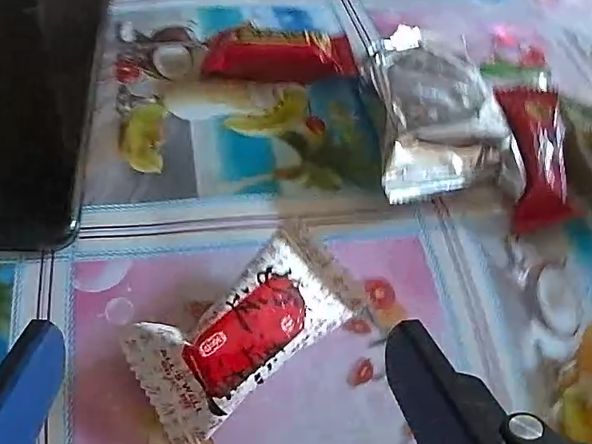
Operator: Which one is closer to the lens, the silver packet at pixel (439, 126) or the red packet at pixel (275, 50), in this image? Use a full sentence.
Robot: Of the red packet at pixel (275, 50) and the silver packet at pixel (439, 126), the one nearer the lens is the silver packet.
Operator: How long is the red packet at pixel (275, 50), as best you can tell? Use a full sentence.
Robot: The longest visible dimension of the red packet at pixel (275, 50) is 6.8 centimetres.
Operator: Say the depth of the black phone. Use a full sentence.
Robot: The camera sees the black phone at a depth of 19.1 centimetres.
